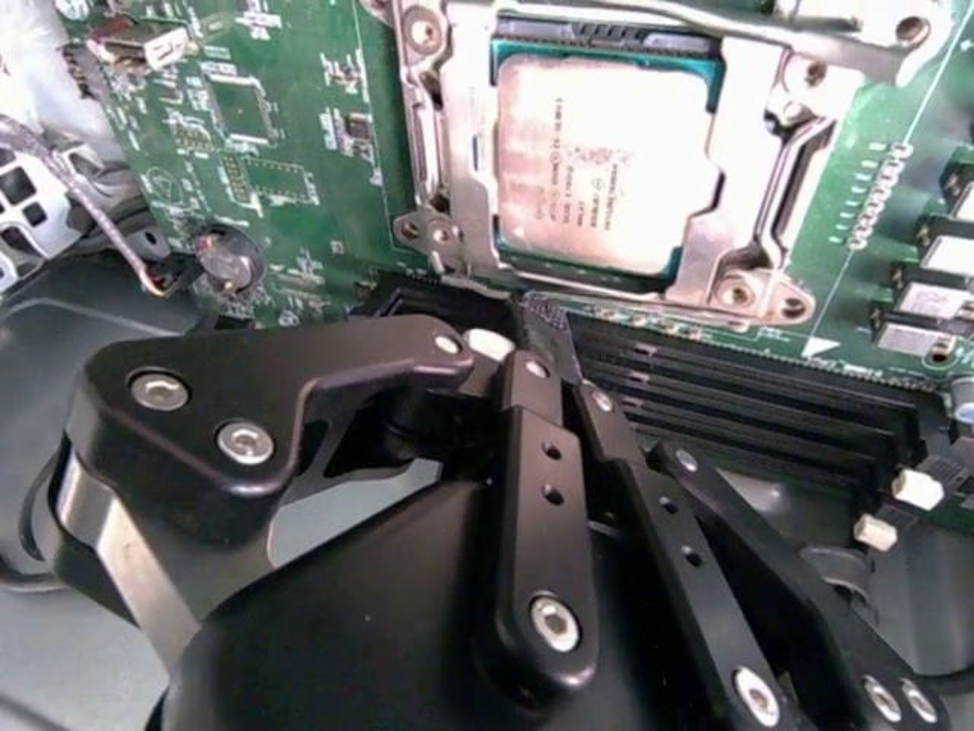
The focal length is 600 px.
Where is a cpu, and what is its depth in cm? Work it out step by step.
Position in the image: (609, 169)
Opposite edges: (496, 157), (719, 174)
Span in pixels = √((719 − 496)² + (174 − 157)²) = 224 px
Actual span ≈ 4.5 cm
Depth = focal length × actual span / span in pixels = 600 × 4.5 / 224 = 12.1 cm
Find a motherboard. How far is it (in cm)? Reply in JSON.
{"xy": [291, 137], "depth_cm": 15.3}
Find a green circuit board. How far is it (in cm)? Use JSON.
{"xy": [276, 169], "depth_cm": 16.3}
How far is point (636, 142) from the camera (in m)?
0.11
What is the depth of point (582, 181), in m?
0.12
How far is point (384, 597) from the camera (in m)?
0.07
